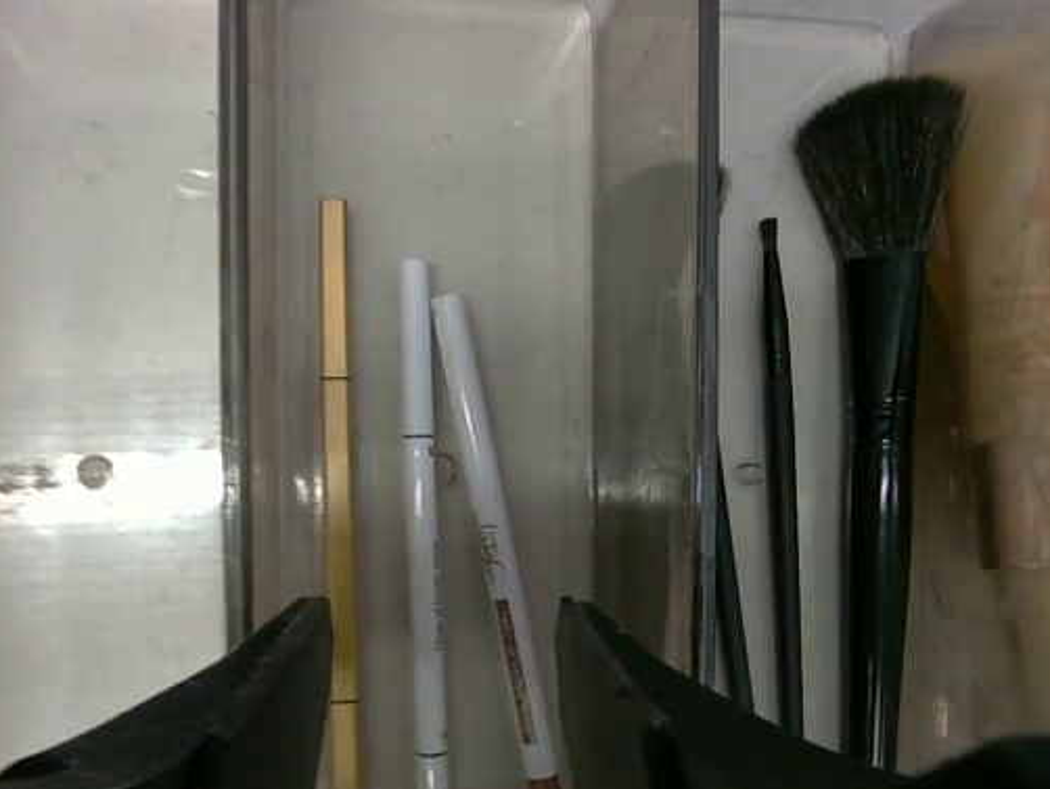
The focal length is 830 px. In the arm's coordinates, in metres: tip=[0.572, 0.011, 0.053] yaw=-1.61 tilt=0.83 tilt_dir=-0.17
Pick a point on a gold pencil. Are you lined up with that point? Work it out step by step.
Gold pencil: at (337, 526)
Going straight down, the gripper lands at: (415, 579)
Offset right in the image: about -0.019 m
Offset up in the image: about 0.013 m
Image right, in the arm's axes = (cos(yaw), sin(yaw)) = (cos(-1.61), sin(-1.61)) = (-0.039, -0.999)
Image up, in the arm's axes = (-sin(yaw), cos(yaw)) = (0.999, -0.039)
Move = offset right * image right + offset up * image up = -0.019 * (-0.039, -0.999) + 0.013 * (0.999, -0.039) = (0.014, 0.018) m
New position = tip + move = (0.572, 0.011) + (0.014, 0.018) = (0.586, 0.029) m
Length of the move = sqrt(0.014^2 + 0.018^2) = 0.023 m
Lined up (within 0.02 m)? 0.023 >= 0.02, so no
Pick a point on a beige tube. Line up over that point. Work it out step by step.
Beige tube: at (1017, 400)
Going straight down, the gripper lands at: (415, 579)
Offset right in the image: about 0.129 m
Offset up in the image: about 0.040 m
Image right, in the arm's axes = (cos(yaw), sin(yaw)) = (cos(-1.61), sin(-1.61)) = (-0.039, -0.999)
Image up, in the arm's axes = (-sin(yaw), cos(yaw)) = (0.999, -0.039)
Move = offset right * image right + offset up * image up = 0.129 * (-0.039, -0.999) + 0.040 * (0.999, -0.039) = (0.035, -0.130) m
New position = tip + move = (0.572, 0.011) + (0.035, -0.130) = (0.607, -0.119) m
Length of the move = sqrt(0.035^2 + (-0.130)^2) = 0.135 m
Lined up to begin with (within 0.02 m)? 0.135 >= 0.02, so no
